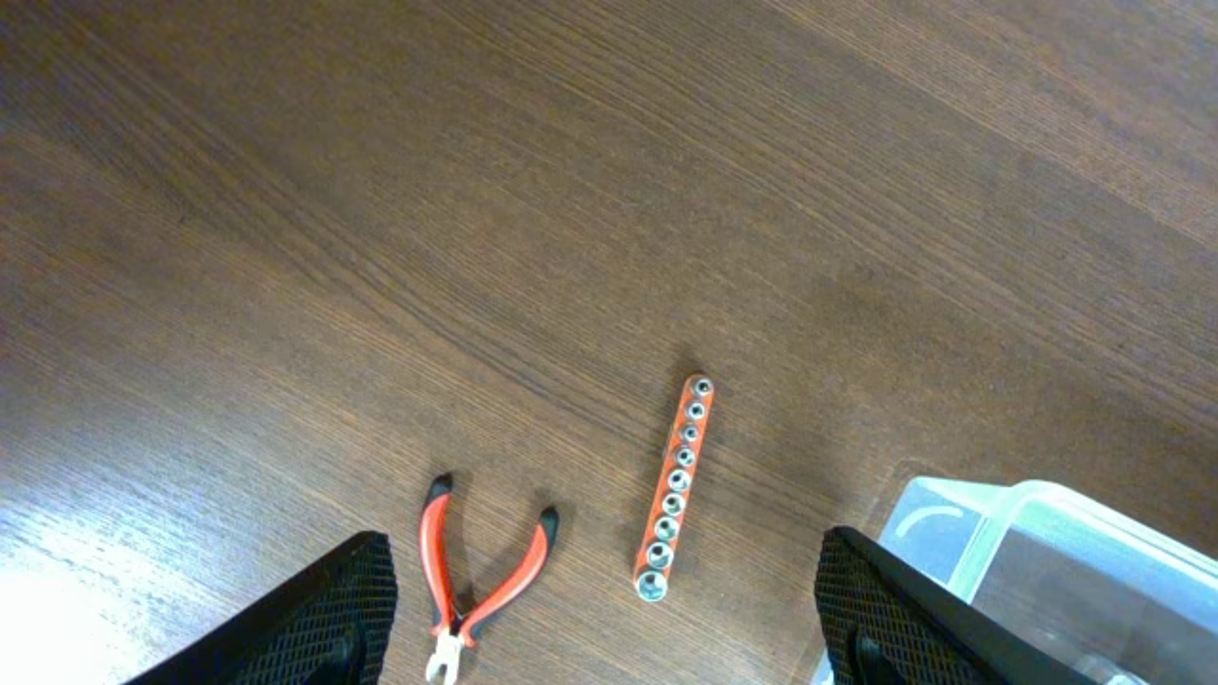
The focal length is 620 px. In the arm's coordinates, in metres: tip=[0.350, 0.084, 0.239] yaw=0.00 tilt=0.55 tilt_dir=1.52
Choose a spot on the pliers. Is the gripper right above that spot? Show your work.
Pliers: at (459, 626)
Where the gripper would land: (594, 447)
Offset right in the picture ~ -0.070 m
Offset up in the picture ~ -0.094 m
Picture right, in the arm's axes = (cos(yaw), sin(yaw)) = (cos(0.00), sin(0.00)) = (1.000, 0.000)
Picture up, in the arm's axes = (-sin(yaw), cos(yaw)) = (0.000, 1.000)
Move = offset right * picture right + offset up * picture up = -0.070 * (1.000, 0.000) + (-0.094) * (0.000, 1.000) = (-0.070, -0.094) m
Target = tip + move = (0.350, 0.084) + (-0.070, -0.094) = (0.280, -0.010) m
Distance to move = sqrt((-0.070)**2 + (-0.094)**2) = 0.117 m
Lined up (within 0.02 m)? 0.117 >= 0.02, so no
